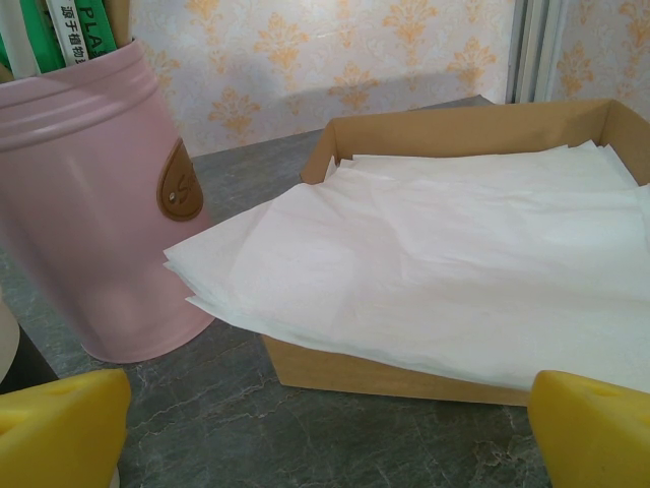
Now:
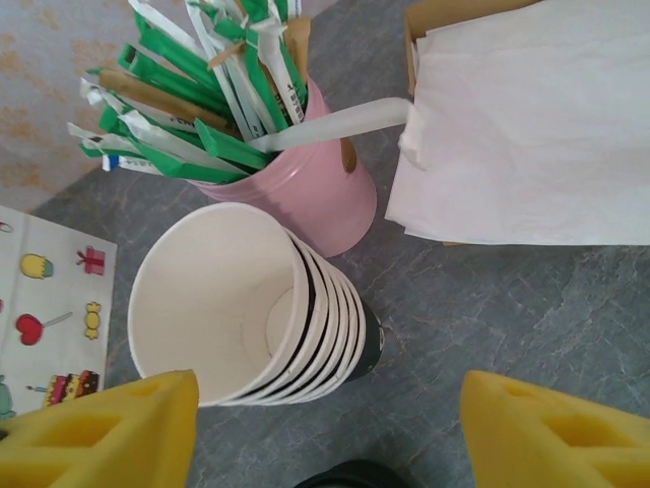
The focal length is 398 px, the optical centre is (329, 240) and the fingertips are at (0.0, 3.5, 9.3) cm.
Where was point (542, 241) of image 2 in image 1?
[396, 357]
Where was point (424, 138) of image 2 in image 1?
[292, 212]
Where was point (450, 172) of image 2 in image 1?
[302, 249]
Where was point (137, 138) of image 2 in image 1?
out of view
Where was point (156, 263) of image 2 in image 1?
out of view
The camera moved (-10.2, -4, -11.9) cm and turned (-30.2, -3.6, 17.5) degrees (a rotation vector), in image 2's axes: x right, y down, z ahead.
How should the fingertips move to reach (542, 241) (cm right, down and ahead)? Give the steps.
In image 1: (396, 357)
Lens distortion: small
Corrected for the turn = (396, 357) rotated by (30.2, 3.6, -17.5) degrees = (422, 115)
Shift in y = 115 - 241 = -126 px
Pixels from centre = 115 - 240 = -125 px
Depth = (focal length · move down - pixels from centre · move ahead) / shift = (398 · (-4) - (-125) · (-11.9)) / (-126) = (-1592 - 1487.5) / (-126) = -3079.5 / (-126) = 24.4 cm
Right of the camera ≈ 13.2 cm
Down from the camera ≈ 0.0 cm
From the fingertips = (right, down, depth) - fingertips = (13.2, 0.0, 24.4) - (0.0, 3.5, 9.3) = (13.2, -3.5, 15.1) cm
Would the fingertips close on that exact spot? no
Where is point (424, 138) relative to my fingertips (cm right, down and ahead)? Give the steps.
In image 1: (292, 212)
Lens distortion: small
Corrected for the turn = (292, 212) rotated by (30.2, 3.6, -17.5) degrees = (268, -14)
Shift in x = 268 - 424 = -156 px
Pixels from centre = 268 - 329 = -61 px
Depth = (focal length · move right - pixels from centre · move ahead) / shift = (398 · (-10.2) - (-61) · (-11.9)) / (-156) = (-4059.6 - 725.9) / (-156) = -4785.5 / (-156) = 30.7 cm
Right of the camera = (x - centre x) · depth / focal length = (424 - 329) · 30.7 / 398 = 7.3 cm
Down from the camera = (y - centre y) · depth / focal length = (138 - 240) · 30.7 / 398 = -7.9 cm
From the fingertips = (right, down, depth) - fingertips = (7.3, -7.9, 30.7) - (0.0, 3.5, 9.3) = (7.3, -11.4, 21.4) cm
Would the fingertips close on that exact spot? no
